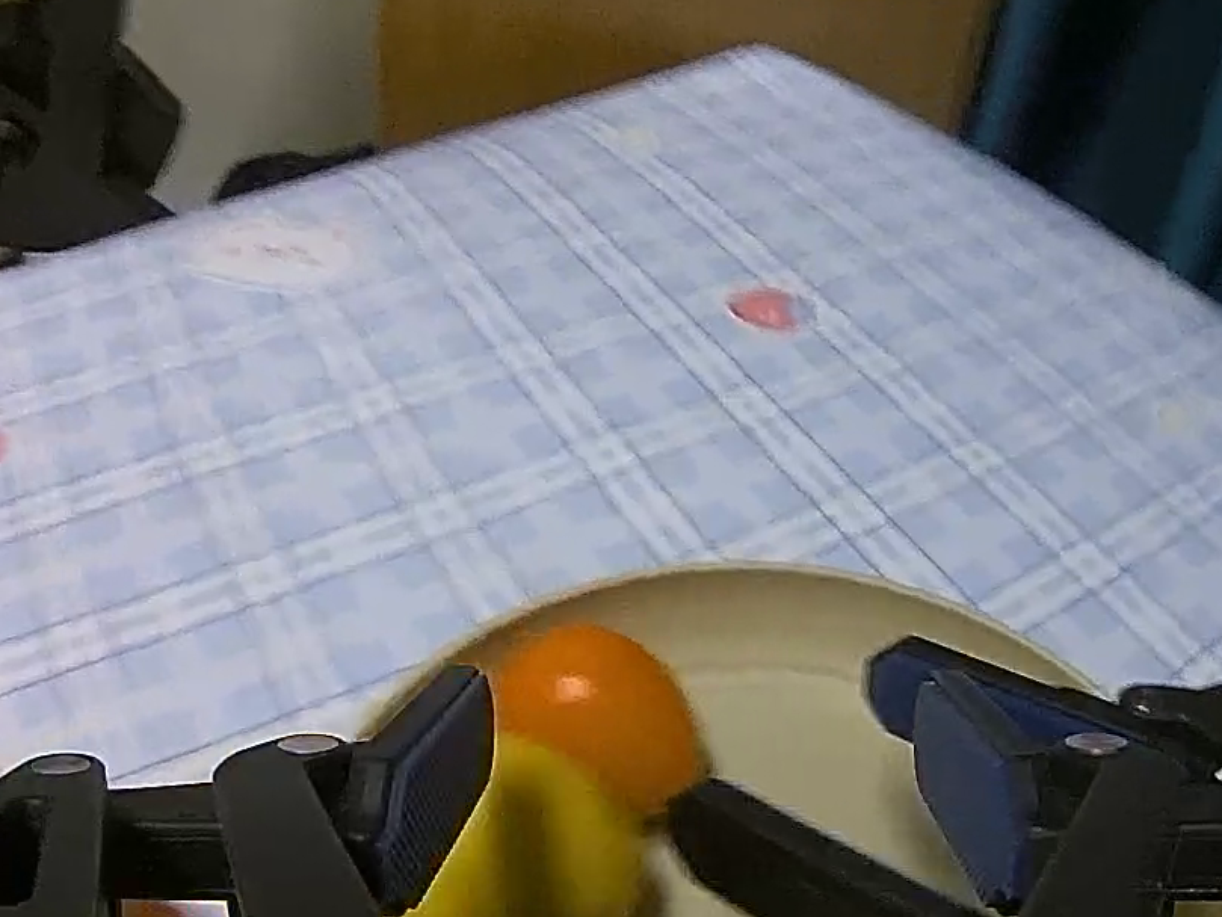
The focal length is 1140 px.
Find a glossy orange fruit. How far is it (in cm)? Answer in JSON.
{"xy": [580, 688], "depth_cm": 20.7}
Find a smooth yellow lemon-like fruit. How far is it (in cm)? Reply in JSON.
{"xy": [538, 886], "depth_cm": 16.9}
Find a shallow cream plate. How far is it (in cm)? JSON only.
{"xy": [765, 647], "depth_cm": 25.0}
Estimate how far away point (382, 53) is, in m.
0.532
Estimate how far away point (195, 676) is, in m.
0.241
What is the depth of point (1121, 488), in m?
0.331
